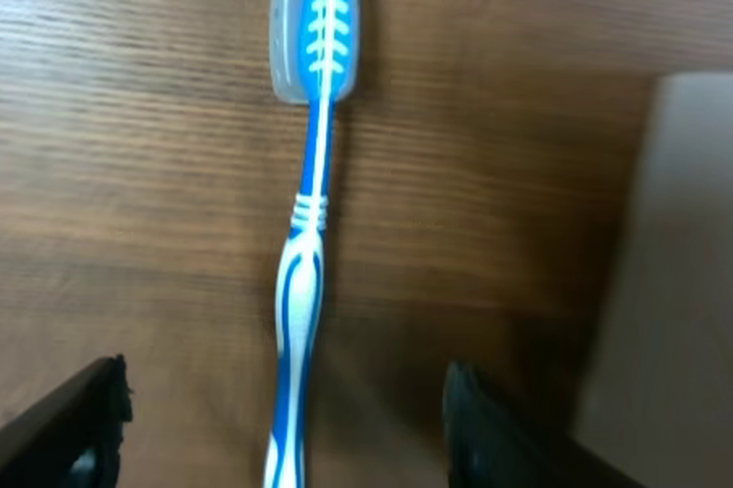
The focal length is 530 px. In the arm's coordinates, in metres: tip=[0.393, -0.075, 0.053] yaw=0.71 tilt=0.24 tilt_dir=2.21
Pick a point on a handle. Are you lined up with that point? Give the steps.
Handle: at (304, 312)
Where the gripper would land: (282, 285)
Error right in the picture ~ 0.006 m
Error up in the picture ~ -0.007 m
Picture right, in the arm's axes = (cos(yaw), sin(yaw)) = (cos(0.71), sin(0.71)) = (0.758, 0.652)
Picture up, in the arm's axes = (-sin(yaw), cos(yaw)) = (-0.652, 0.758)
Move = error right * picture right + error up * picture up = 0.006 * (0.758, 0.652) + (-0.007) * (-0.652, 0.758) = (0.009, -0.001) m
New position = tip + move = (0.393, -0.075) + (0.009, -0.001) = (0.402, -0.076) m
Distance to move = sqrt(0.009**2 + (-0.001)**2) = 0.009 m
Lined up (within 0.02 m)? 0.009 < 0.02, so yes
